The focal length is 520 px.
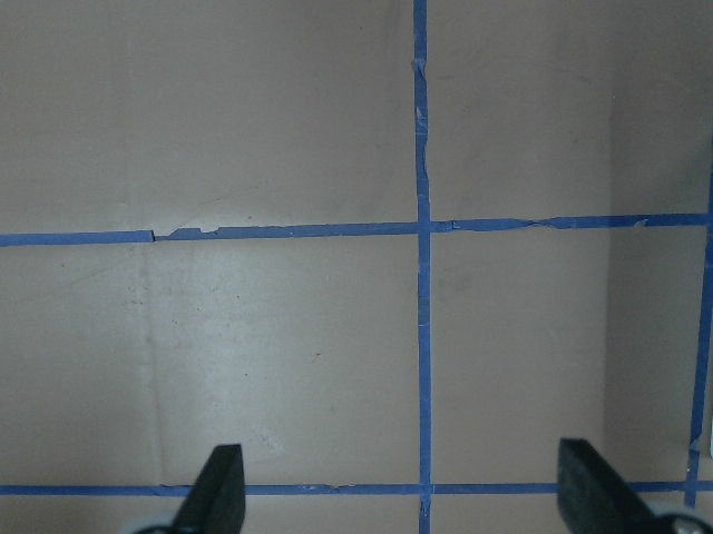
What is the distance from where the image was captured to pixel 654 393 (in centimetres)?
45.1

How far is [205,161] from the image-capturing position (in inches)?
17.14

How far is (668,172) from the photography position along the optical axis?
42.1 centimetres

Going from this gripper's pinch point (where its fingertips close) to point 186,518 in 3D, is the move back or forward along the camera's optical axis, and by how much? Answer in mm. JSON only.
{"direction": "back", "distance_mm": 50}

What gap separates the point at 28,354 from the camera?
0.470 meters

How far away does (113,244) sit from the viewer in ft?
1.477

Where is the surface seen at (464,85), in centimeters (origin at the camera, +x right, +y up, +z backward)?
(8.5, 14.7, -41.7)

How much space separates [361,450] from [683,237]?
33.1 cm

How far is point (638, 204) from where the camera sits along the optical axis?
0.426 meters

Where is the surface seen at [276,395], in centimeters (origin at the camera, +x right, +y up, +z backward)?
(-7.4, -11.6, -46.6)

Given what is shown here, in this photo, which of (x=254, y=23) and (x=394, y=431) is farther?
(x=394, y=431)

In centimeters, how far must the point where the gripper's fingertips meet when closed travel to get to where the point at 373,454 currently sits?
33.1

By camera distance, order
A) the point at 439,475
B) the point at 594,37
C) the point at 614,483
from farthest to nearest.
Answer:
the point at 439,475 → the point at 594,37 → the point at 614,483

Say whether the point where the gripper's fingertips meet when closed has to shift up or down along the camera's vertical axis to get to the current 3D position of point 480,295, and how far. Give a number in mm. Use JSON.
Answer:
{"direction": "up", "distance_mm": 33}

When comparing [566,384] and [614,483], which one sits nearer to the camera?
[614,483]

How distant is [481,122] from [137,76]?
28.5cm

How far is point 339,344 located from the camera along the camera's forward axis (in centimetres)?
45.6

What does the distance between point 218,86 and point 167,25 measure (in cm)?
6.3

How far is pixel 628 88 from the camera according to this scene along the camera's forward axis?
1.351ft

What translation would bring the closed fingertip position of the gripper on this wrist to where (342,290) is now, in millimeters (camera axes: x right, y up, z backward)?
(-26, 37, -288)

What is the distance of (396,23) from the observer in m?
0.411

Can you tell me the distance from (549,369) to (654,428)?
0.109 m

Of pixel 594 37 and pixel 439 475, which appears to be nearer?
pixel 594 37

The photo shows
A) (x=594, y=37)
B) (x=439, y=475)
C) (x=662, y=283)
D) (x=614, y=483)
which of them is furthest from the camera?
(x=439, y=475)

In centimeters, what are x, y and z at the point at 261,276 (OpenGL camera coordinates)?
(-8.5, -0.8, -44.9)

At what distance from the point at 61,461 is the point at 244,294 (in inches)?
9.55

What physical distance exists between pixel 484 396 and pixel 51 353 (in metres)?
0.391
